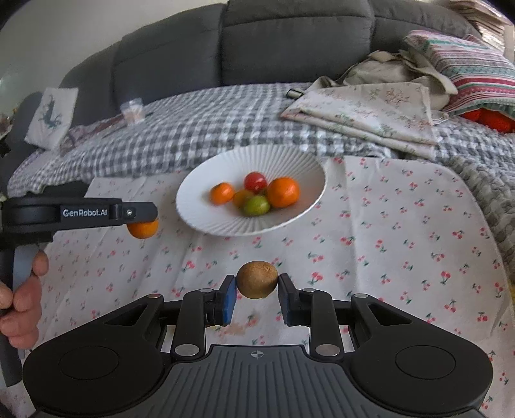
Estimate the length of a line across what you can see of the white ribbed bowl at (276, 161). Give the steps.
Physical span ≈ 20.8 cm
Edge pixels: (177, 211), (323, 169)
Span in the image = √((323 - 177)² + (211 - 169)²) = 152 px
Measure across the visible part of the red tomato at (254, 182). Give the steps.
Physical span ≈ 2.9 cm
Edge pixels: (251, 191), (259, 173)
Span in the image = √((259 - 251)² + (191 - 173)²) = 20 px
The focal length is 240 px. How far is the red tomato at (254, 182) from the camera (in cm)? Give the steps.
Depth = focal length · physical span / span in the image = 240 · 2.9 / 20 = 34.8 cm
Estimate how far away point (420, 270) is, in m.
0.220
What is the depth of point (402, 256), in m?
0.241
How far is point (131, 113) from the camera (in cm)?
60.1
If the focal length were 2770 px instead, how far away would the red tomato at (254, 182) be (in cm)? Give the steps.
Depth = focal length · physical span / span in the image = 2770 · 2.9 / 20 = 401.6 cm
